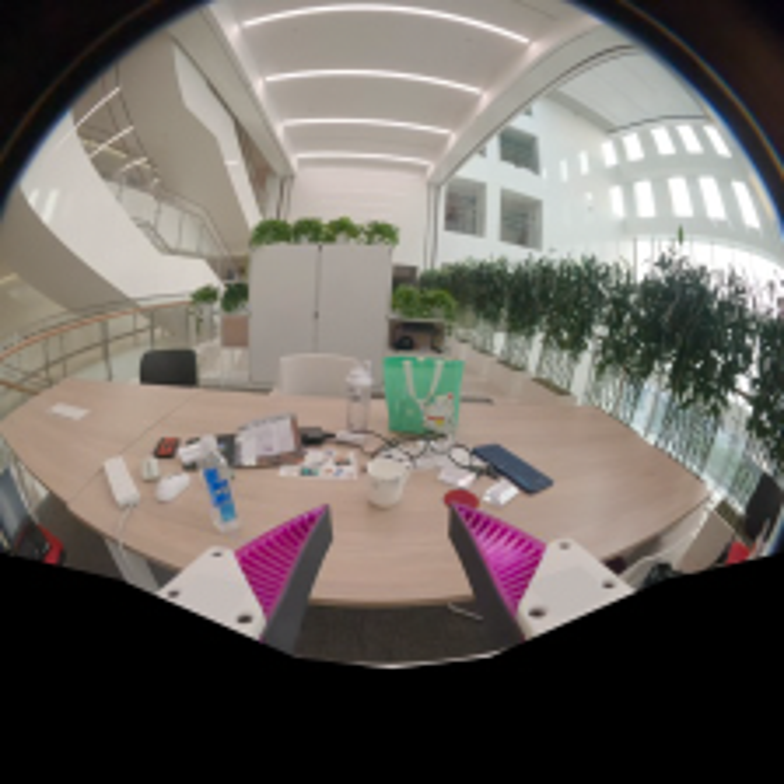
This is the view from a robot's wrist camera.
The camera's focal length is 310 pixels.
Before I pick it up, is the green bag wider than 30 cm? no
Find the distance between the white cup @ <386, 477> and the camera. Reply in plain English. It's 64.0 cm away.
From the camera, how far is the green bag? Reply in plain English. The green bag sits about 101.7 cm away.
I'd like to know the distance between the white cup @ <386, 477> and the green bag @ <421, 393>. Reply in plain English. ~43.0 cm
